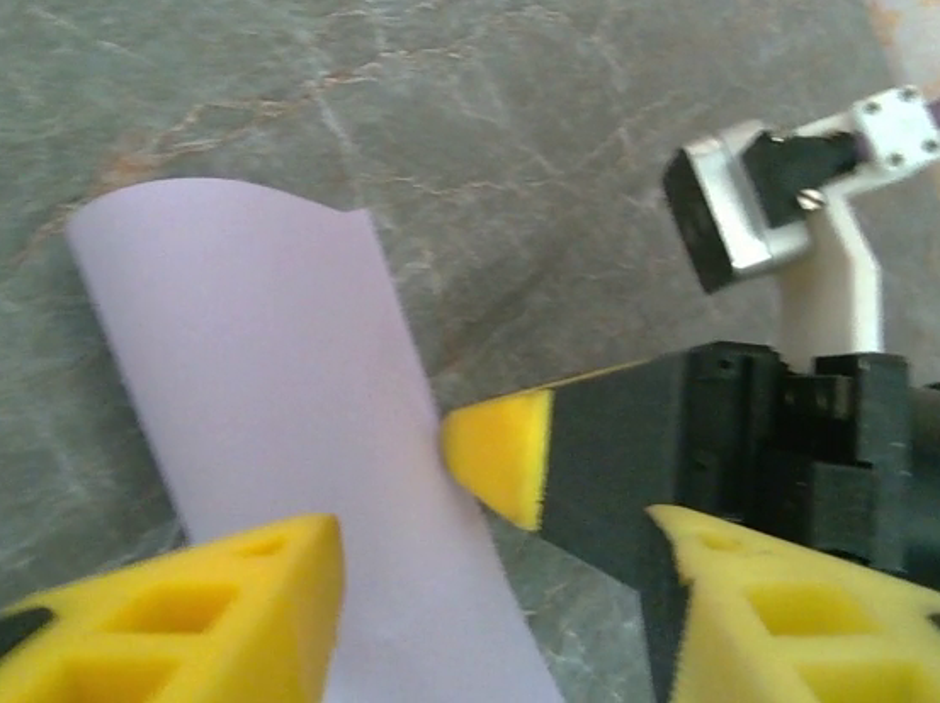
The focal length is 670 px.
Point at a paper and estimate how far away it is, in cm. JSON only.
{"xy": [243, 296], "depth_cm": 15.8}
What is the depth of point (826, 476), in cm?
13.1
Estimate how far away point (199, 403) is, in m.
0.145
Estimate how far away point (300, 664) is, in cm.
7.9
